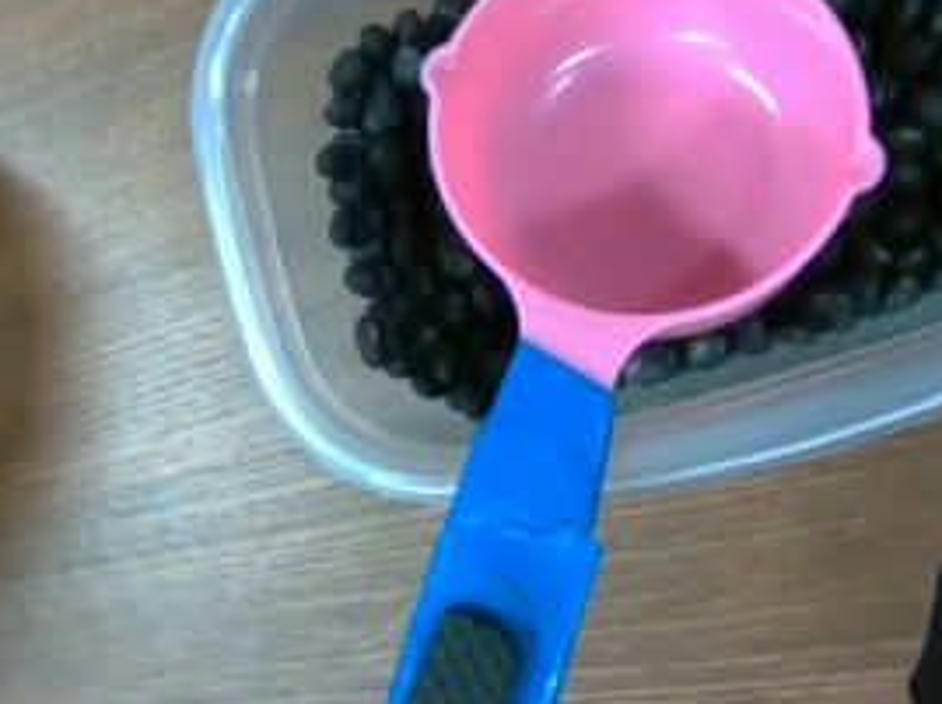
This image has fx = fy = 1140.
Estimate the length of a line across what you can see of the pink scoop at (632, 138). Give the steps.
Actual size ~ 7.4 cm
Endpoints: (467, 235), (836, 20)
Size in pixels = sqrt((836 - 467)**2 + (235 - 20)**2) = 427 px
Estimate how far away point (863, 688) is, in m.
0.235
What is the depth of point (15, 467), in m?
0.317
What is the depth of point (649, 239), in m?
0.218
